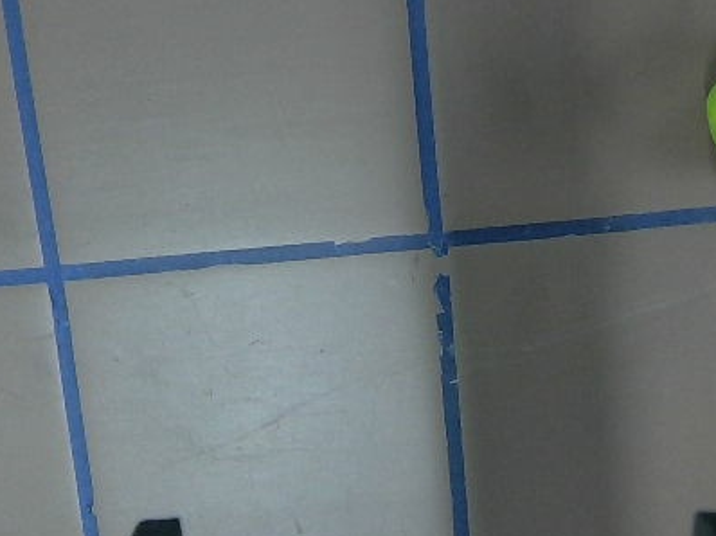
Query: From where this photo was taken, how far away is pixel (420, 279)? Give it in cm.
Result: 52cm.
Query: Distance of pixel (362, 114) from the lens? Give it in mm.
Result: 497mm.
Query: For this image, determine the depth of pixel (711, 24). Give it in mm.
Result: 481mm.
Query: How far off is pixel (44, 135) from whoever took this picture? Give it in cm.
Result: 51cm.
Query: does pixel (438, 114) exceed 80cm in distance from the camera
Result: No.
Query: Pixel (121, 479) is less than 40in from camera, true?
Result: Yes.
